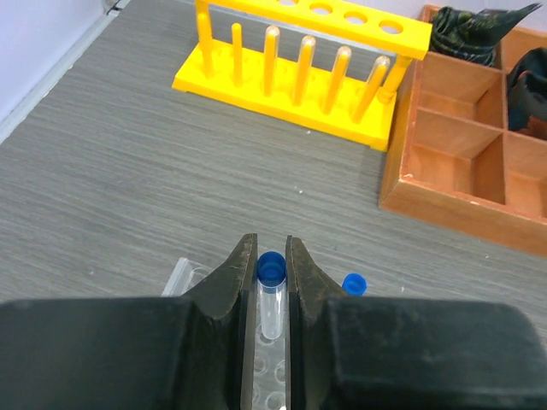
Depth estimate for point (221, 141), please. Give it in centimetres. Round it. The z-distance from the camera to point (221, 141) is 33 centimetres.
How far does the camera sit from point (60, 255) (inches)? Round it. The estimated depth of point (60, 255) from the camera is 10 inches.
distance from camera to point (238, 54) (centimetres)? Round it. The range from the camera to point (238, 54) is 31 centimetres.
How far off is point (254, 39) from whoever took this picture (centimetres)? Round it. Looking through the camera, point (254, 39) is about 41 centimetres away.
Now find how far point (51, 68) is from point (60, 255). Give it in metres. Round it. The Euclidean distance from point (60, 255) to point (51, 68) measures 0.26 metres.
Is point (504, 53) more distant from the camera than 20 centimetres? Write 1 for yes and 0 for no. 1
